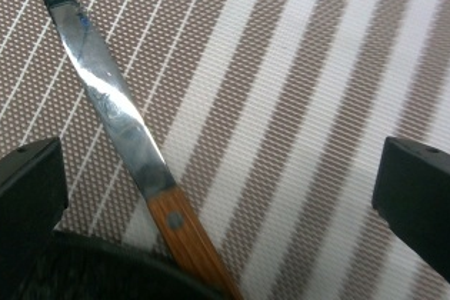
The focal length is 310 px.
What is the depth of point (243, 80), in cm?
12.0
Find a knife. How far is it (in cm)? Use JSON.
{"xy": [190, 246], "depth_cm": 10.8}
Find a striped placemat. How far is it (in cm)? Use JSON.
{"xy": [293, 57], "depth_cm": 12.1}
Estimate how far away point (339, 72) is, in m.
0.12
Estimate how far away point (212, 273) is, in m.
0.11
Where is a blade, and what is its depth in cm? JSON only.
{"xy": [106, 89], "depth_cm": 12.0}
